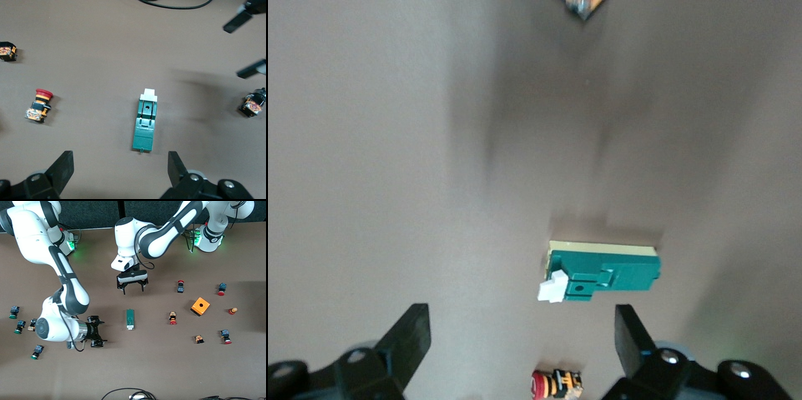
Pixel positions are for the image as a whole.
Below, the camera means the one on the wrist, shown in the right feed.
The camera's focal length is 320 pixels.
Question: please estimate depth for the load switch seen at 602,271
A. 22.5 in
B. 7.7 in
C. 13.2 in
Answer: C

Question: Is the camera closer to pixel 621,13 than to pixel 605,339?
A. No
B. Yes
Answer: B

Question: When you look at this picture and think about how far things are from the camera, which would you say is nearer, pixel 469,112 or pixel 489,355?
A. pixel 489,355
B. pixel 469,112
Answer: B

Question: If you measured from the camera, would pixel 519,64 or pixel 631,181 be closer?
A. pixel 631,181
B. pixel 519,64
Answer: B

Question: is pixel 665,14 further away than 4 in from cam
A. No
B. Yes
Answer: B

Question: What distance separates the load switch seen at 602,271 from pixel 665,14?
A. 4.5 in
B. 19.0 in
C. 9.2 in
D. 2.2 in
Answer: C

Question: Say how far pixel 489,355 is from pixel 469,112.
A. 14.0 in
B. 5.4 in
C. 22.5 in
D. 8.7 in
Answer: A

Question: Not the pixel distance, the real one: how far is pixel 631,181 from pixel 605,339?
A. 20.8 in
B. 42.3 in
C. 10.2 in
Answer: C

